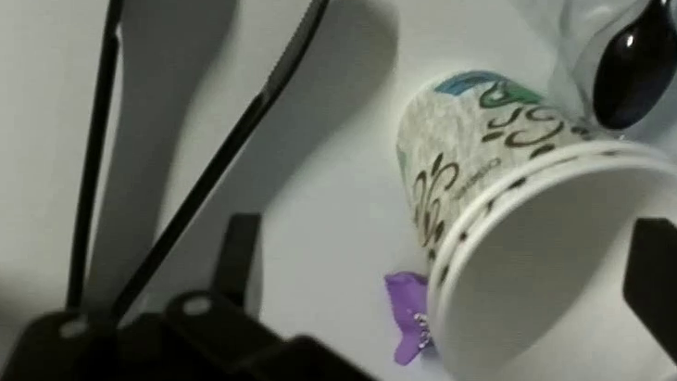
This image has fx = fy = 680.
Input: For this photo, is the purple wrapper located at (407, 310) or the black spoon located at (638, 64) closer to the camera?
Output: The black spoon
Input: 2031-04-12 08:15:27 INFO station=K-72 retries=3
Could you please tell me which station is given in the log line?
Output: The station given in the log line is K-72.
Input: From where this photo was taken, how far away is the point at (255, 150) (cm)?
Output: 29.5cm
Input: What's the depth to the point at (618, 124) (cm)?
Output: 29.2cm
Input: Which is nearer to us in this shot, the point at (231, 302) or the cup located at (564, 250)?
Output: The point at (231, 302)
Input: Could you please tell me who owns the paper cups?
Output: I'm sorry, but the photo can't tell me who owns the paper cups.
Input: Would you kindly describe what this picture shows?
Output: The picture shows patterned paper cups lying on their side on a pale surface, with a small purple item beside them, long thin black objects to the left, a glossy black spoon-like object near clear plastic, and parts of a black gripper at the edges.
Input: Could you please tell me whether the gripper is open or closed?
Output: The gripper is open.
